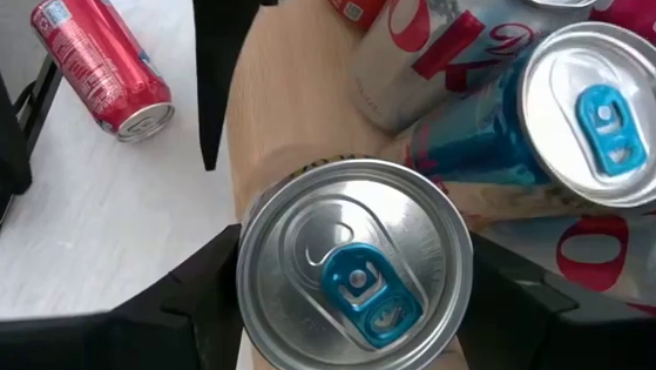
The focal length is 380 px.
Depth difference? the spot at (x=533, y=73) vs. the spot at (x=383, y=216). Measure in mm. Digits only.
22
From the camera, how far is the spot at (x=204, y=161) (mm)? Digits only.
149
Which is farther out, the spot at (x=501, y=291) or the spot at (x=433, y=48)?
spot at (x=433, y=48)
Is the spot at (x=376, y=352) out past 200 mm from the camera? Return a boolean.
false
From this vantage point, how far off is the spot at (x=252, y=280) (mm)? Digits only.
78
